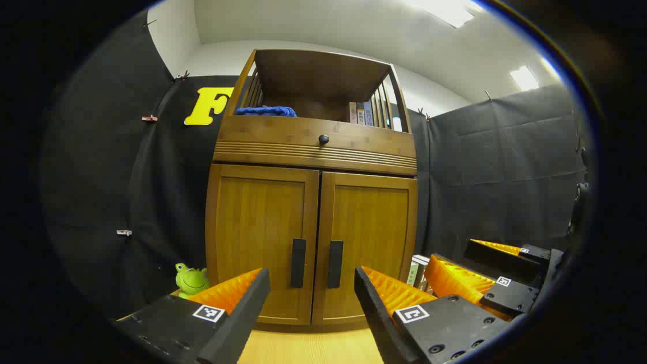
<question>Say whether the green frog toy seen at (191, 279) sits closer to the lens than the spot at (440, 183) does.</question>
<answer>yes</answer>
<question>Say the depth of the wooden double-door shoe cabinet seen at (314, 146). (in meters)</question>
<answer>0.466 m.</answer>
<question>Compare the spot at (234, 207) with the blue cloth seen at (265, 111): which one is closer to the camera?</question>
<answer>Closer: the spot at (234, 207)</answer>
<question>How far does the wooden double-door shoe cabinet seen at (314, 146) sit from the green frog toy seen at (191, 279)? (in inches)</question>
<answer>~24.7 in</answer>
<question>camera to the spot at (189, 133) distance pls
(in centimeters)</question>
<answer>Approximately 79.7 cm.</answer>
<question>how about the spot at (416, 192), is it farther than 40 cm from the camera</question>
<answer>yes</answer>
